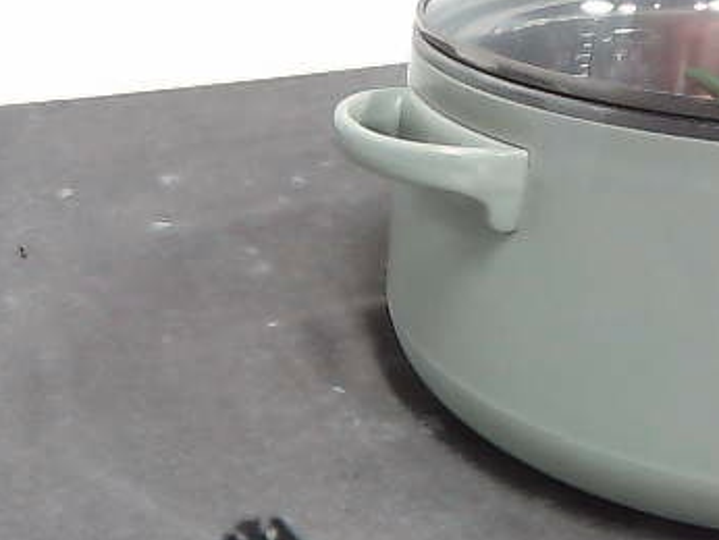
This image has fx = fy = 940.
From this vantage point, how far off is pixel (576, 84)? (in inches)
It's 10.4 inches away.
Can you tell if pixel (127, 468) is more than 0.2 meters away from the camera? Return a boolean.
True
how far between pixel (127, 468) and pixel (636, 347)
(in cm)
approx 17.9 centimeters
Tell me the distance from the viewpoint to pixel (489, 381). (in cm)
Looks like 30.7 centimeters.
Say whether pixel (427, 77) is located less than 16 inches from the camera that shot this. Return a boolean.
True
